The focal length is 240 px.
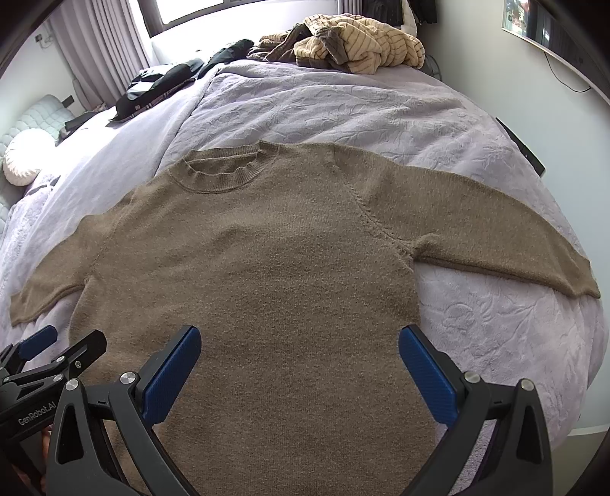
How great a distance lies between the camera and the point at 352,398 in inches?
5.62

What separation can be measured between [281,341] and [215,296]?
7.7cm

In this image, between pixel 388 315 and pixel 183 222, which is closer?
pixel 388 315

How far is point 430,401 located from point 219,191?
30.5 cm

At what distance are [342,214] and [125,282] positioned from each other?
26.5 centimetres

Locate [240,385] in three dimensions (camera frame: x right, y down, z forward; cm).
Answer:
(-5.0, 10.7, 15.7)

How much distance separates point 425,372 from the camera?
0.249 feet

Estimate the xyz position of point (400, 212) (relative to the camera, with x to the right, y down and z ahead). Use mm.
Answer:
(103, -38, 236)

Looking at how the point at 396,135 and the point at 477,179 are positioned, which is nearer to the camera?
the point at 477,179

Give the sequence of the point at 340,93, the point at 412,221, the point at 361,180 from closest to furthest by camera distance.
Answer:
1. the point at 412,221
2. the point at 361,180
3. the point at 340,93

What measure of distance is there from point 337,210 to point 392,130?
192 mm

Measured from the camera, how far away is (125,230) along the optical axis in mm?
254

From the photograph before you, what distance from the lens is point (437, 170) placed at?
26.0 cm

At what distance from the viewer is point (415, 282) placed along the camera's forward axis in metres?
0.195

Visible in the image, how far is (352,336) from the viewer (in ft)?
0.567

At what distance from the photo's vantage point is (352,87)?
37.1 cm

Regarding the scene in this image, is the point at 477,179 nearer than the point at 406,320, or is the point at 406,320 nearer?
the point at 406,320

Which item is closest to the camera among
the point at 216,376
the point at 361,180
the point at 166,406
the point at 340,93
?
the point at 166,406

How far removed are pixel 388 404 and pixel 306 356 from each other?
2.97 inches

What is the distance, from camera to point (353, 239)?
224mm

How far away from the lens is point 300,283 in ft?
0.669

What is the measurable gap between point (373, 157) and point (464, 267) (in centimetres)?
17.7

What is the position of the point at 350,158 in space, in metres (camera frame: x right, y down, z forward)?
(0.061, -0.118, 0.290)
